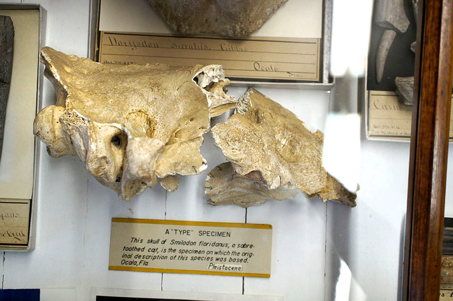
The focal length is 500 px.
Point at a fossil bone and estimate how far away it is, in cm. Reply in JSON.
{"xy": [130, 118], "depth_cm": 39.6}
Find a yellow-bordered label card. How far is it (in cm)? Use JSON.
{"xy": [190, 247], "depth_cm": 47.3}
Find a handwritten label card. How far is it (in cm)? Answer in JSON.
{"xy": [219, 53], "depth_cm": 47.1}
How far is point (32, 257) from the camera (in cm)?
47.9
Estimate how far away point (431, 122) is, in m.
0.380
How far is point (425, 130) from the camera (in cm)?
38.1
